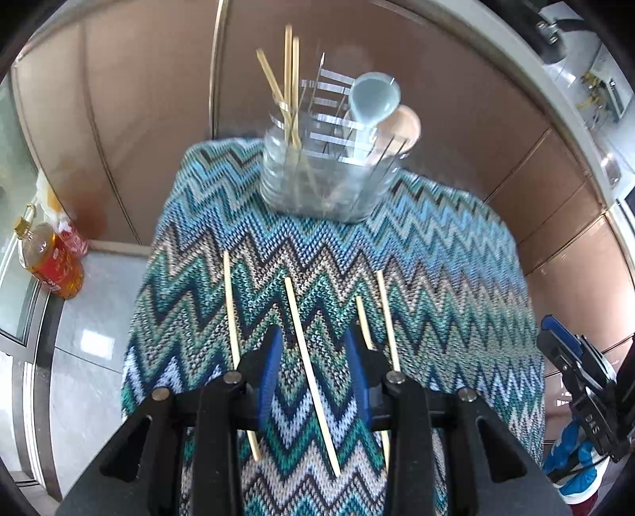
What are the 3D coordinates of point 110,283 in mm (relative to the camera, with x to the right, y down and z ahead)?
(-659, 52, 584)

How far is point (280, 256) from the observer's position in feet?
0.81

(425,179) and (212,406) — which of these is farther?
(425,179)

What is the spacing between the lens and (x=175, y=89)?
9.55 inches

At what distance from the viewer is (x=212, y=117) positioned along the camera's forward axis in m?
0.30

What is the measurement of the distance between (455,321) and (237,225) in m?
0.28

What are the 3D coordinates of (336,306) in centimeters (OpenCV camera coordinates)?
(2.2, 3.9, 23.5)

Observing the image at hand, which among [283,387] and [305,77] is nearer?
[283,387]

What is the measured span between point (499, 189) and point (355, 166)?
0.42 meters

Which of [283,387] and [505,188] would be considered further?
[505,188]

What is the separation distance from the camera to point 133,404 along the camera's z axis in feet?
0.45

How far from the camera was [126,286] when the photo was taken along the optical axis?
23.57 inches

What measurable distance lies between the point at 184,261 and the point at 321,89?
0.743 ft

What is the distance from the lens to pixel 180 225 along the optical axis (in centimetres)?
22.1

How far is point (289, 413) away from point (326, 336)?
0.08 metres

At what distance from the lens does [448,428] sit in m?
0.06

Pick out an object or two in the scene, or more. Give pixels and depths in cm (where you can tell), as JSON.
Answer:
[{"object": "zigzag cloth", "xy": [445, 286], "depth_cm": 28.5}, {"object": "pale blue spoon", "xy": [373, 101], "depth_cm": 19.2}, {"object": "clear utensil holder", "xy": [330, 179]}, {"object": "oil bottle", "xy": [52, 262]}, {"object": "copper-coloured cabinet", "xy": [139, 119], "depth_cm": 27.0}, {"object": "beige spoon", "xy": [403, 127], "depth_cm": 20.1}]

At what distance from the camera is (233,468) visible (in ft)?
0.14
